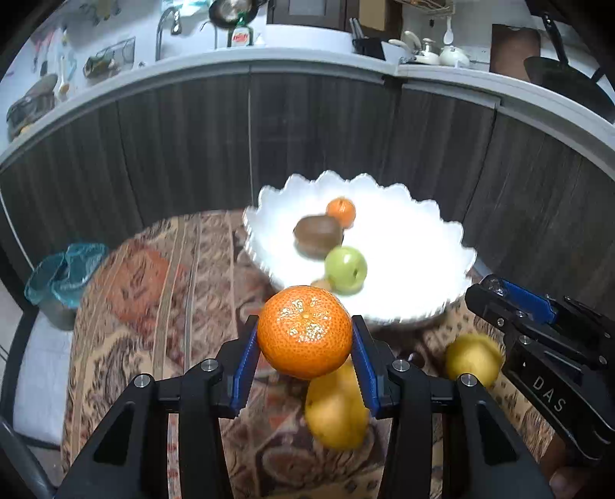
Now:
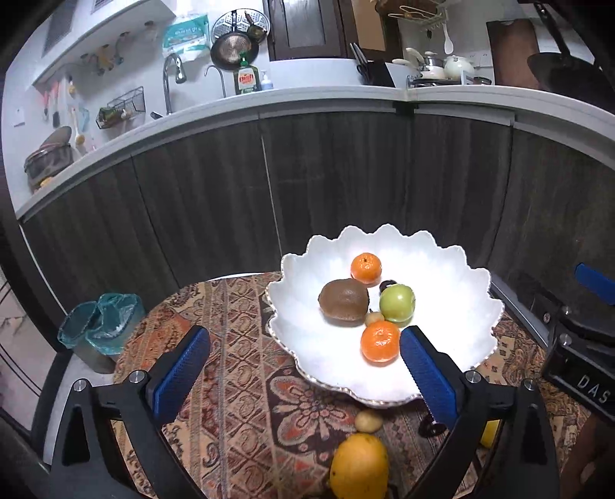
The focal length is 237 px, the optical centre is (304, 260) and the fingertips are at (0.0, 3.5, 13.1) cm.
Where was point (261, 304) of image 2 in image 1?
[234, 238]
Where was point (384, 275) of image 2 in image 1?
[357, 220]
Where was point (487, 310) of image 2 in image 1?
[460, 256]
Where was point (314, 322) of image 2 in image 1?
[288, 252]
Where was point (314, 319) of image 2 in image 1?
[288, 250]
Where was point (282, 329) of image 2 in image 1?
[258, 251]
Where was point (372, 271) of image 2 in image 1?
[346, 215]
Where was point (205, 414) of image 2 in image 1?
[170, 343]
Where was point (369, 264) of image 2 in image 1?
[344, 208]
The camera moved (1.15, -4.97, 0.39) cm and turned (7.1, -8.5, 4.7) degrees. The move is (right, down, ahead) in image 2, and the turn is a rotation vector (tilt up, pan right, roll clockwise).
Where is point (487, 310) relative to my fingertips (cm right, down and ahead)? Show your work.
Same point in image 1: (460, 256)
Lens distortion: too large to triangulate
Estimated depth ≈ 20.9 cm
Right of the camera ≈ 21.2 cm
Down from the camera ≈ 5.8 cm
From the fingertips = (right, down, depth) − fingertips = (21.2, 5.8, 20.9) − (0.0, 3.5, 13.1) = (21.2, 2.3, 7.8) cm
If I closed now, would that point be between the fingertips? no
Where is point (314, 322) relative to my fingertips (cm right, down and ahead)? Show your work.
Same point in image 1: (288, 252)
Lens distortion: small
Without the rotation = (288, 252) rotated by (-7.1, 8.5, -4.7) degrees = (324, 281)
Shift in y = 281 − 322 = -41 px
Pixels from centre = 281 − 260 = 21 px
Depth = (focal length × move down − pixels from centre × move ahead) / shift = (237 × (-4.97) − 21 × 0.39) / (-41) = (-1177.89 − 8.19) / (-41) = -1186.08 / (-41) = 28.9 cm
Right of the camera = (x − centre x) × depth / focal length = (314 − 304) × 28.9 / 237 = 1.2 cm
Down from the camera = (y − centre y) × depth / focal length = (322 − 260) × 28.9 / 237 = 7.6 cm
From the fingertips = (right, down, depth) − fingertips = (1.2, 7.6, 28.9) − (0.0, 3.5, 13.1) = (1.2, 4.1, 15.8) cm
If I closed now, would that point be between the fingertips? no
